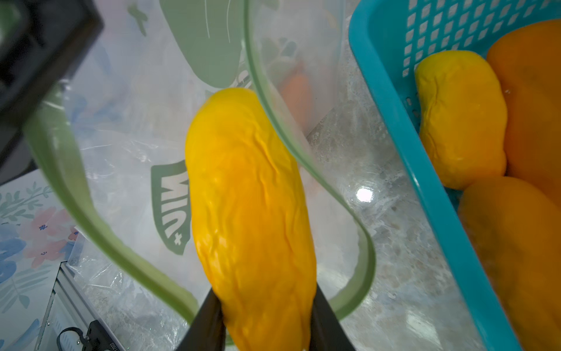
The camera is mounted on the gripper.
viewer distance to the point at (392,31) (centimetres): 16.8
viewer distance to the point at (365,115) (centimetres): 24.0
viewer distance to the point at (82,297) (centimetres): 45.3
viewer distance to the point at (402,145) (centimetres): 12.9
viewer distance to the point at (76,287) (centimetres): 47.2
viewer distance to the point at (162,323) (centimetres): 33.5
